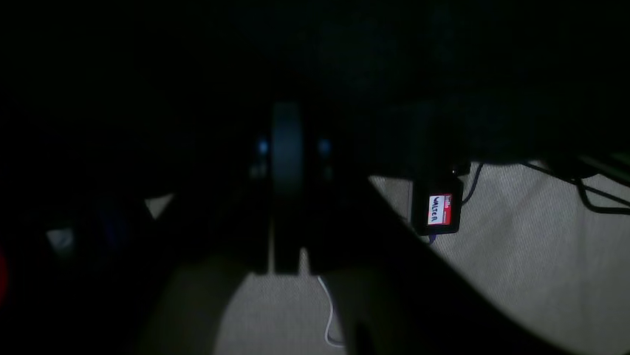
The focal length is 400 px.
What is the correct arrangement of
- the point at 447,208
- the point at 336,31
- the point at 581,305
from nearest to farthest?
1. the point at 336,31
2. the point at 447,208
3. the point at 581,305

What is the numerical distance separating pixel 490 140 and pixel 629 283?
1.35 metres

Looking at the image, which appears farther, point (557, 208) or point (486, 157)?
point (557, 208)

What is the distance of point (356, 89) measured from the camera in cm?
11.3

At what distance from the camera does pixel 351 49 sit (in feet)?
0.35

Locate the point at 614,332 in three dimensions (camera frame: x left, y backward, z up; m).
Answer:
(-0.858, -1.248, -0.440)

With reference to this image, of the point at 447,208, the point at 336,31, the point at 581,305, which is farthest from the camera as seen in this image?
the point at 581,305

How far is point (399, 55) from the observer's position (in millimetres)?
111

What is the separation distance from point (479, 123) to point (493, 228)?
1.03 metres

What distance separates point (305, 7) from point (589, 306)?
1.40 m

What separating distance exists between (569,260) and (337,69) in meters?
1.24

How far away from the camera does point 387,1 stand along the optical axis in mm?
105

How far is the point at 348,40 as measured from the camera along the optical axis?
4.21 inches

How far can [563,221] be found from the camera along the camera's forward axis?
1075 mm

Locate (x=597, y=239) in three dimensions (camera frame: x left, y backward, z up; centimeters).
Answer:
(-72.8, -110.8, -15.6)

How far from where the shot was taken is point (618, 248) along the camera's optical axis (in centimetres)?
112.8

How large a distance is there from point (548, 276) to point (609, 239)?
0.587 feet

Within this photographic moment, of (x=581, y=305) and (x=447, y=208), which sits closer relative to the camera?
(x=447, y=208)

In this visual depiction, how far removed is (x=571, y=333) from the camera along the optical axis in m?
1.24

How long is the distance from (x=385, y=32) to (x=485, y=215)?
1.03 metres

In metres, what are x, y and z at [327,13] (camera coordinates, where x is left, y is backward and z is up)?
(-0.003, -0.103, 0.043)

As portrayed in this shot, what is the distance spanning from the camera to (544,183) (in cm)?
102.7
